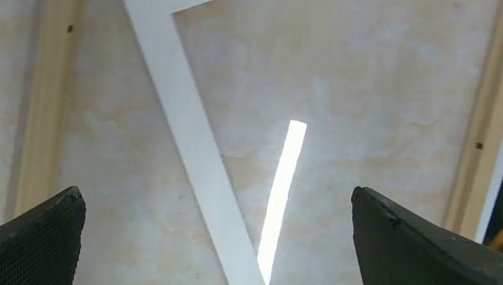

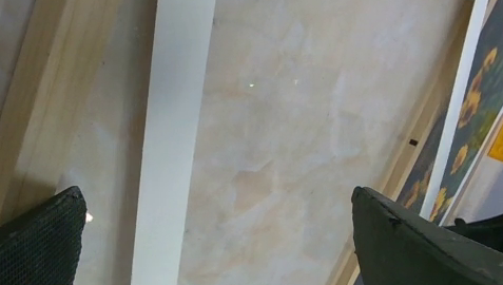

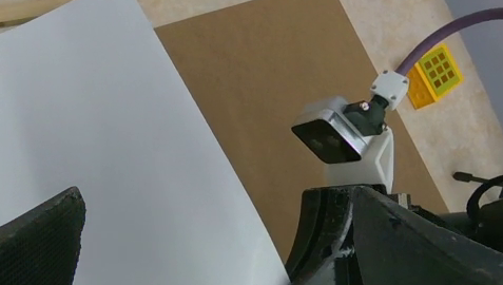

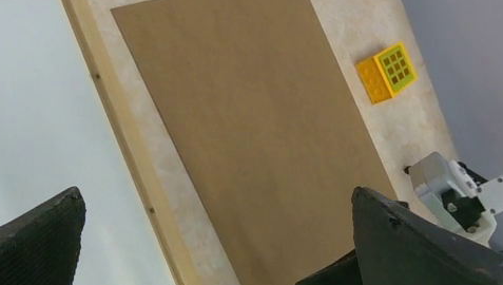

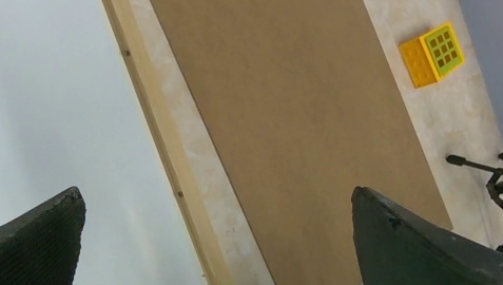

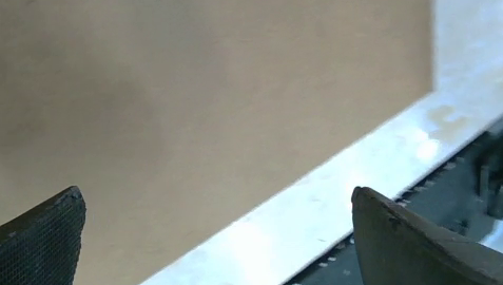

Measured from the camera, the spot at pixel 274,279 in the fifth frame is 42.7 centimeters away.
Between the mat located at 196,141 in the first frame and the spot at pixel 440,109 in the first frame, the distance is 18.8 centimeters.
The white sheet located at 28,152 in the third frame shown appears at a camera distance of 34.6 centimeters.
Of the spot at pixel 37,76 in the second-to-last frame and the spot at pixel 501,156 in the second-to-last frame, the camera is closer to the spot at pixel 37,76 in the second-to-last frame.
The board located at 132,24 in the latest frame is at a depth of 17.5 centimeters.
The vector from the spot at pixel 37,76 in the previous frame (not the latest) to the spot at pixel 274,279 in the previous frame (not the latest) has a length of 27.1 centimeters.
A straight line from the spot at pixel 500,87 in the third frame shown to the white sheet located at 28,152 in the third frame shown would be 75.7 centimeters long.
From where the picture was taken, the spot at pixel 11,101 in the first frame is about 26.7 centimeters away.
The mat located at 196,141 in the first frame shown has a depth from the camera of 30.5 centimeters.
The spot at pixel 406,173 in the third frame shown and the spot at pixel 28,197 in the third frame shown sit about 45.9 centimeters from each other.
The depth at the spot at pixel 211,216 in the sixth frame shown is 23.6 centimeters.
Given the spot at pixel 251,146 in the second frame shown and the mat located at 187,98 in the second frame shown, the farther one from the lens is the spot at pixel 251,146 in the second frame shown.
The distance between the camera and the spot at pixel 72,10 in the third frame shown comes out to 37.9 centimeters.
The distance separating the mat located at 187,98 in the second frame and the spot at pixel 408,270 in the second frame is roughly 10.3 centimeters.
